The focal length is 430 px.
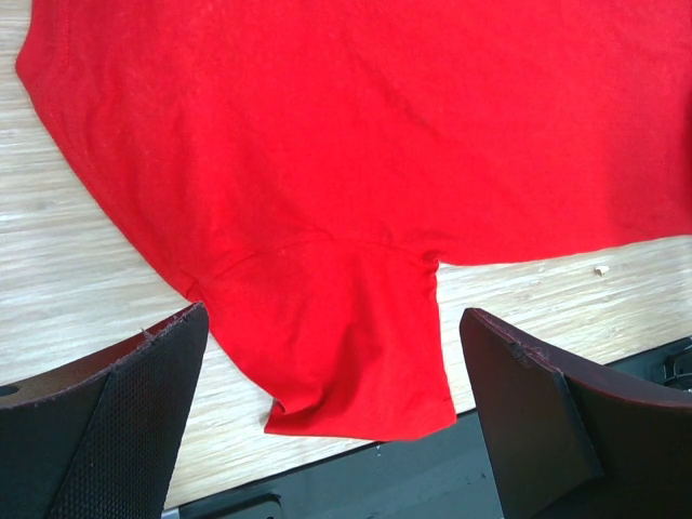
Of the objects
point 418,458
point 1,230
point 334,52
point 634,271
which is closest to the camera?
point 1,230

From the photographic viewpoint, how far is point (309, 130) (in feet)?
1.027

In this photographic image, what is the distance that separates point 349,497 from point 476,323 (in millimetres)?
269

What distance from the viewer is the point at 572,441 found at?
79 millimetres

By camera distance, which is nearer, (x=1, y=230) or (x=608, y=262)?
(x=1, y=230)

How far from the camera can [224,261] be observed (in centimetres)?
29.8

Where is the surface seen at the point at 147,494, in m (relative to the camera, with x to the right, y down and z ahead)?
(-0.048, 0.056, 0.101)

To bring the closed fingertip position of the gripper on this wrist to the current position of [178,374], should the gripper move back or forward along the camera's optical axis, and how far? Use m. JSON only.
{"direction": "back", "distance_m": 0.028}

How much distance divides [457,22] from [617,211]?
237 mm

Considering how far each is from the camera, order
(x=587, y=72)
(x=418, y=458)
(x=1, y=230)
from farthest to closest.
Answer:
(x=587, y=72)
(x=418, y=458)
(x=1, y=230)

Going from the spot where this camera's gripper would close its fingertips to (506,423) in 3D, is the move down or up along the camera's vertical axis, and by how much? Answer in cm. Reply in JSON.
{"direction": "down", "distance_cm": 2.4}

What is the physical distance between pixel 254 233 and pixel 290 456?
172 mm

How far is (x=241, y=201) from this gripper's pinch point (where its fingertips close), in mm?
177

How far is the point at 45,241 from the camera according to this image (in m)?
0.267

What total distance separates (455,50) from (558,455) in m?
0.343

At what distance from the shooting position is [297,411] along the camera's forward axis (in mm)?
309

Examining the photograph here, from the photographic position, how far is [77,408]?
0.242ft

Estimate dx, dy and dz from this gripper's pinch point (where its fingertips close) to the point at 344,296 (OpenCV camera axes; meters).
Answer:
(0.001, 0.009, 0.178)

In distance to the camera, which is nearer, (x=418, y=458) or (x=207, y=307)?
(x=207, y=307)

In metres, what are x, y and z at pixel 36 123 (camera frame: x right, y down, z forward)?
(-0.195, -0.086, 0.263)

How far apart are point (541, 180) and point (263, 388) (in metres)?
0.297

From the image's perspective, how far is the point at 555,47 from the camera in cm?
37.9

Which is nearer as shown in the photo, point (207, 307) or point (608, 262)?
point (207, 307)

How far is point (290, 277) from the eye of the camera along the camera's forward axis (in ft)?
1.032

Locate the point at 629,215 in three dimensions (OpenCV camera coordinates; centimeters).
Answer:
(28.0, -4.6, 41.6)

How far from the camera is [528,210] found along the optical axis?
378 millimetres

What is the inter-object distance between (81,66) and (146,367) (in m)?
0.255
